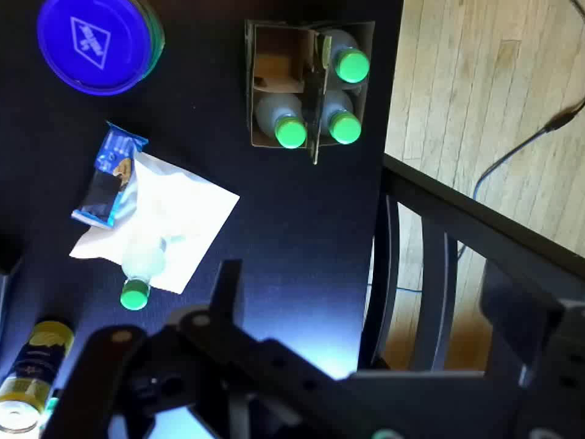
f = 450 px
| nearest to cam (the spot at pixel (63, 158)|the blue lid located at (92, 46)) | The blue lid located at (92, 46) |
| camera depth of the spot at pixel (91, 169) | 53.6 cm |
| depth to the spot at pixel (437, 382) | 9.5 cm |
| the spot at pixel (227, 243) z-depth | 61.2 cm |
